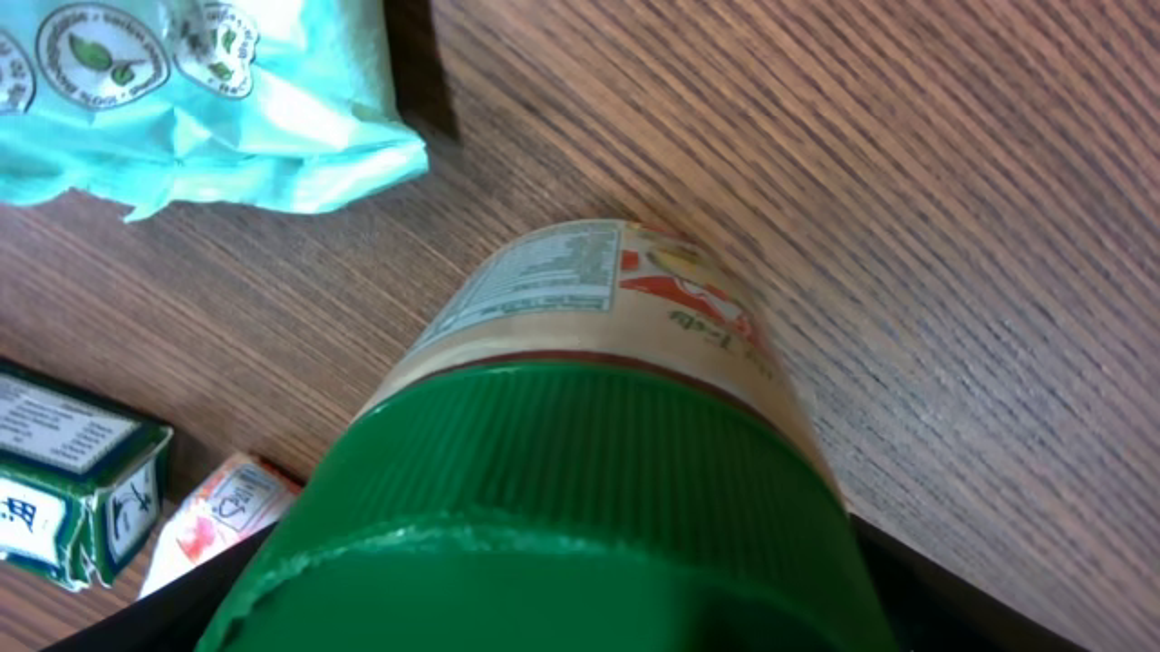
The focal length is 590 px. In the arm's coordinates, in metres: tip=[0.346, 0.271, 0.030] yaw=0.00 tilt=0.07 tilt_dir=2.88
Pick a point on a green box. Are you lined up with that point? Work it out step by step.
Green box: pixel (82, 446)
Going straight down, the gripper lands at: (588, 404)
Gap right in the image ≈ -0.113 m
Gap up in the image ≈ -0.008 m
Image right, in the arm's axes = (cos(yaw), sin(yaw)) = (cos(0.00), sin(0.00)) = (1.000, 0.000)
Image up, in the arm's axes = (-sin(yaw), cos(yaw)) = (0.000, 1.000)
Move = gap right × image right + gap up × image up = -0.113 × (1.000, 0.000) + (-0.008) × (0.000, 1.000) = (-0.113, -0.008) m
Goal = tip + move = (0.346, 0.271) + (-0.113, -0.008) = (0.233, 0.263) m
Length of the move = √((-0.113)² + (-0.008)²) = 0.113 m
Lined up (within 0.02 m)? 0.113 ≥ 0.02, so no
